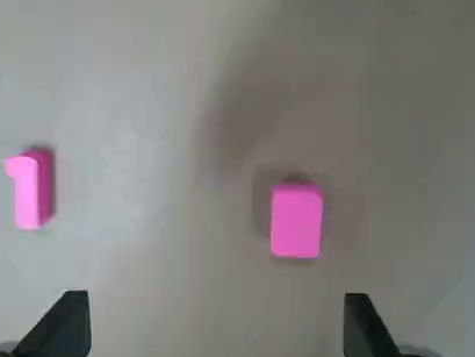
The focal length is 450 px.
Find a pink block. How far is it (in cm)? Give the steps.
Pixel: (296, 202)
Opposite edges: (295, 257), (298, 184)
Apparent size = √((298 − 295)² + (257 − 184)²) = 73 px
Actual size ≈ 3.4 cm
Distance = focal length × actual size ÷ apparent size = 450 × 3.4 ÷ 73 = 21.0 cm
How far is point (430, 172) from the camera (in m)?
0.212
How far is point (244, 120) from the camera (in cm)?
21.4
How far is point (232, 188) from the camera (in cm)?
22.2
